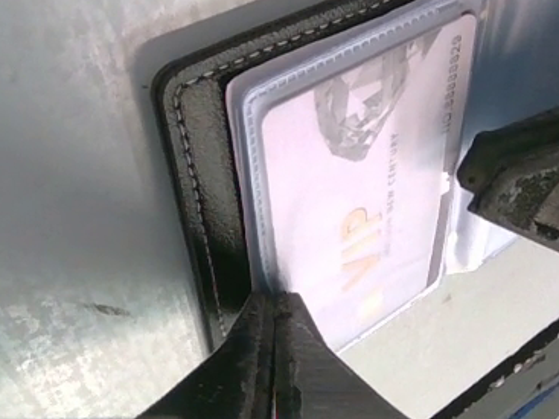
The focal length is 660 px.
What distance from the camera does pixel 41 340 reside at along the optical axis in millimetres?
125

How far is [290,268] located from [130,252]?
3.6 cm

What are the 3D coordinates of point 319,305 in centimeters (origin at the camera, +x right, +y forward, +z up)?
(1.0, 15.8, -2.3)

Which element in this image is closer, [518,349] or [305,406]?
[305,406]

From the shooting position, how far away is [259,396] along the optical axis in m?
0.09

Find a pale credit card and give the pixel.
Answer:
(364, 186)

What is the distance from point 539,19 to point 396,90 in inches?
1.78

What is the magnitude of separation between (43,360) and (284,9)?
0.08 meters

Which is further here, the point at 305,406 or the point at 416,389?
the point at 416,389

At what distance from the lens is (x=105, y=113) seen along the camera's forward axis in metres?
0.11

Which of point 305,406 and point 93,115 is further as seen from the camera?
point 93,115

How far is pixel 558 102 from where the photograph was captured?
0.587ft

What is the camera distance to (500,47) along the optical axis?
0.491ft

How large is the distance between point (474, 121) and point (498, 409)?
232 millimetres

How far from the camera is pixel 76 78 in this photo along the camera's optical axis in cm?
10.0

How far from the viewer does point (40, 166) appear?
105mm

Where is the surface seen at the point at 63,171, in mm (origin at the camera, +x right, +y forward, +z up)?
(-36, 108, 6)

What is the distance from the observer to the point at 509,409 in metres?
0.35
